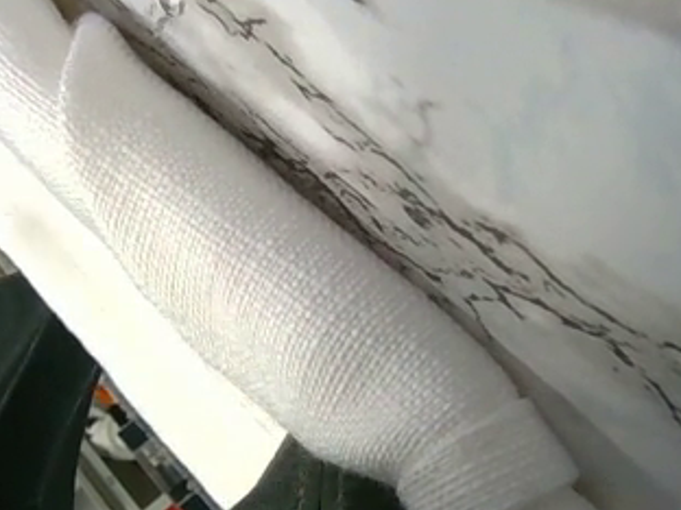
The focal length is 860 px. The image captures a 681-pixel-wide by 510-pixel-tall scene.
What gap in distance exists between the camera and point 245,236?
9.8 cm

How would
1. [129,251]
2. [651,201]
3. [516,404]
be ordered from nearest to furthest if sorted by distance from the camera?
[651,201]
[516,404]
[129,251]

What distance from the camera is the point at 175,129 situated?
0.105 metres

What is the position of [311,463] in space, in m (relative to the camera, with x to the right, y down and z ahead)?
(-0.004, 0.029, 0.116)

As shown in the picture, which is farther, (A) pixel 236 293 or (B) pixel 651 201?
(A) pixel 236 293

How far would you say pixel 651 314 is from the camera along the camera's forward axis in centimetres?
6.3

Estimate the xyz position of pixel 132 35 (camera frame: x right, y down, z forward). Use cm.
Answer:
(-2.8, -2.9, 11.8)

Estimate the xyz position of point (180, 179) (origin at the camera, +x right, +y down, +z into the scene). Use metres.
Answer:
(-0.019, -0.009, 0.102)

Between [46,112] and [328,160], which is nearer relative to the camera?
[328,160]

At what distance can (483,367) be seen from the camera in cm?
8.9

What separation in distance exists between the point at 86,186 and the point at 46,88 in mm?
14

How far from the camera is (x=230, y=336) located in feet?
0.329

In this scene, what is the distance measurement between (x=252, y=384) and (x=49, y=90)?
4.7cm

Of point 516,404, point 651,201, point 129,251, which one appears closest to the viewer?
point 651,201

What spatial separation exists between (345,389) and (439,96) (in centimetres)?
3.7

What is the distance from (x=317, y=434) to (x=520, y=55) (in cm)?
5.5

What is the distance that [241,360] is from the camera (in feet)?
0.331

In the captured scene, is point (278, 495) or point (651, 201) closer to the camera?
point (651, 201)

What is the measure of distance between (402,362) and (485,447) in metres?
0.012

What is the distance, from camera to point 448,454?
86 millimetres

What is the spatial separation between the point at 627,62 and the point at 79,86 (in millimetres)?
78

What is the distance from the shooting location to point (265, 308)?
95 mm

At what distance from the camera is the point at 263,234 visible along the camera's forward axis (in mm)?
97
